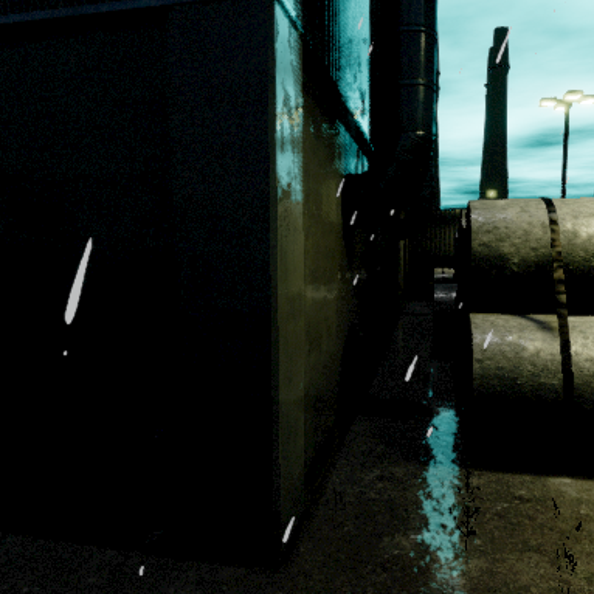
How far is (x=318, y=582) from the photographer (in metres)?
4.38

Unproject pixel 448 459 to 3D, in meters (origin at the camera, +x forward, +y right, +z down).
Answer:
(6.83, 2.15, 2.29)

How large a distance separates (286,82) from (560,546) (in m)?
5.20

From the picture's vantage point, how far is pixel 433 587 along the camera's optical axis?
14.0 ft

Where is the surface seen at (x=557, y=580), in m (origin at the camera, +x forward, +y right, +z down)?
(4.28, 2.34, 2.53)

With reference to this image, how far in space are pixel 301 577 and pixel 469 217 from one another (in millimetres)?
6530

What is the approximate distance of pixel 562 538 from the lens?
4.90 metres

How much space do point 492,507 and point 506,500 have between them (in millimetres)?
282

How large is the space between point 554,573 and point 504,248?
430cm

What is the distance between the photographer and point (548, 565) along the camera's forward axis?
177 inches

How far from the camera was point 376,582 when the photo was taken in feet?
14.3

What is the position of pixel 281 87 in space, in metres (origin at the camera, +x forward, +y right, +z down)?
(4.42, -0.12, -1.85)

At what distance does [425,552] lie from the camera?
187 inches

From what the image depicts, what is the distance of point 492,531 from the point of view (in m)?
5.07

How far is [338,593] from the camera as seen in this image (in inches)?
167

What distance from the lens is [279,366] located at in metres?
4.53

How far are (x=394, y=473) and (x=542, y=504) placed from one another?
1780 millimetres
